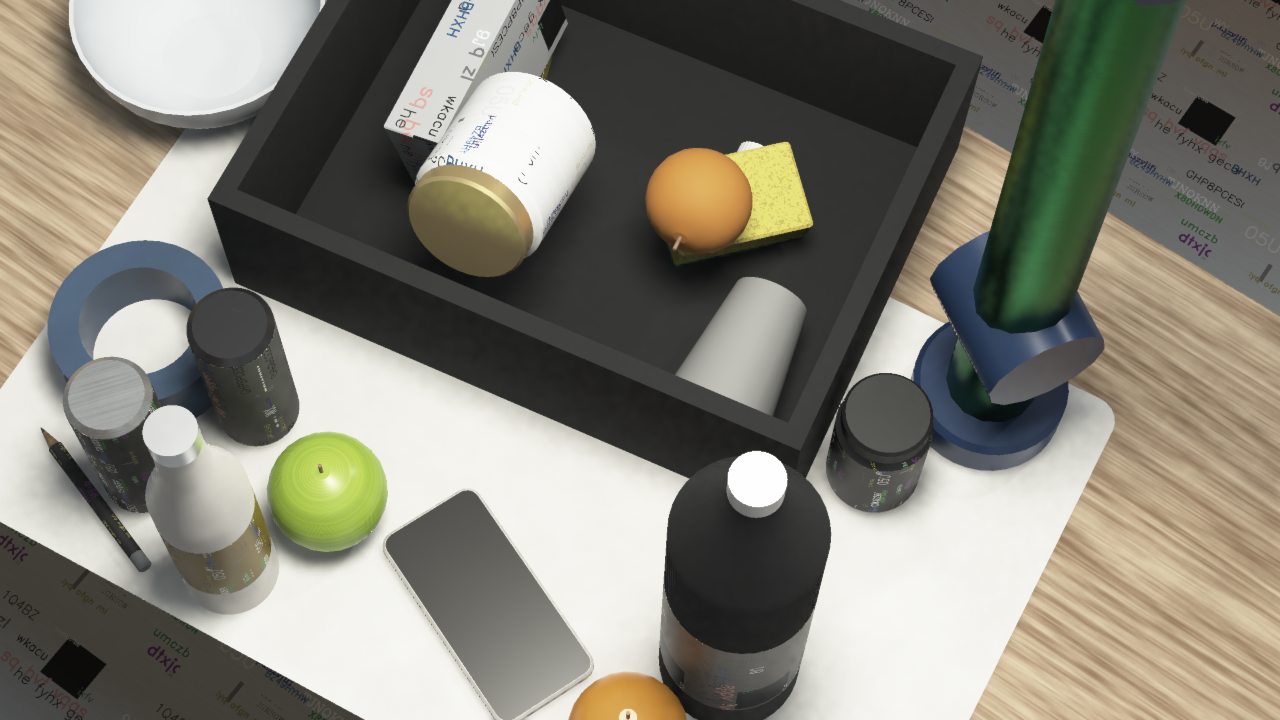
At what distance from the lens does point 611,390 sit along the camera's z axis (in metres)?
1.461

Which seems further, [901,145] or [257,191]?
[901,145]

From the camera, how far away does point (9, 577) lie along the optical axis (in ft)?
7.619

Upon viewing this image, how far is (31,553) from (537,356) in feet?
3.399

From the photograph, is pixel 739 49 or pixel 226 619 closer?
pixel 226 619

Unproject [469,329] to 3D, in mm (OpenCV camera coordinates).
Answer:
(-106, -19, 1476)

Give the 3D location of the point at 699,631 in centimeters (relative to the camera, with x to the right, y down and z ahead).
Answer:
(3.3, 15.0, 131.4)

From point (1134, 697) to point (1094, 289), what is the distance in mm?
281

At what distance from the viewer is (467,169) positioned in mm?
1432

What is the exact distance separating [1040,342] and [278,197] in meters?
0.510

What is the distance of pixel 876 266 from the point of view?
57.62 inches

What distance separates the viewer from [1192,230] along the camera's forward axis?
8.178 feet

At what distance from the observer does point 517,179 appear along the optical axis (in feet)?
4.709

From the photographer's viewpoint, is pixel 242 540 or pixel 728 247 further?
pixel 728 247

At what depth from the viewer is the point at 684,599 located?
4.227 feet

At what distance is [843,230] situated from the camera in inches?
63.18

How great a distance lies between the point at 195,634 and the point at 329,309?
838 mm
